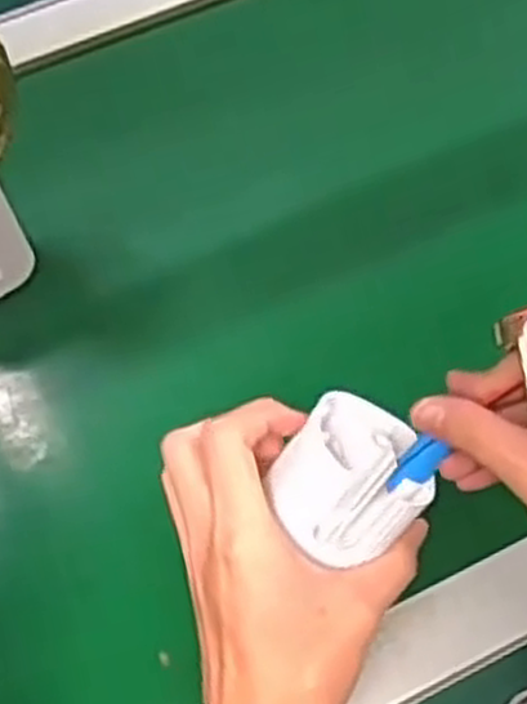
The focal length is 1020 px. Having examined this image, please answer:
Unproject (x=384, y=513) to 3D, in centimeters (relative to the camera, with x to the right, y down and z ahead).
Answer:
(4.7, 6.3, 39.1)

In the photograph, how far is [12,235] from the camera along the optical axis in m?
0.557

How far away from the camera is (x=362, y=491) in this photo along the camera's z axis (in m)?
0.394

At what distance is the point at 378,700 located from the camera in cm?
40.4

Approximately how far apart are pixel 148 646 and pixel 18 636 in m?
0.063

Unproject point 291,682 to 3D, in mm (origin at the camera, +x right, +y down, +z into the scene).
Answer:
(10, 123, 368)

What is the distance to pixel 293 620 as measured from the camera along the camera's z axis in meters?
0.372

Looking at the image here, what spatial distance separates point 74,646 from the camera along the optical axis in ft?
1.557

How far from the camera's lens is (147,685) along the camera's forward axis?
48.2cm

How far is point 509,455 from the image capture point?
1.174 ft

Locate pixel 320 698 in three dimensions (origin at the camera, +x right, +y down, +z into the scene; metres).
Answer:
(0.021, 0.130, 0.371)

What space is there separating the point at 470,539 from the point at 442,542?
0.48 inches

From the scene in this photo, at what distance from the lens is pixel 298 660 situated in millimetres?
370

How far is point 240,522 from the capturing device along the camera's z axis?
1.225 feet
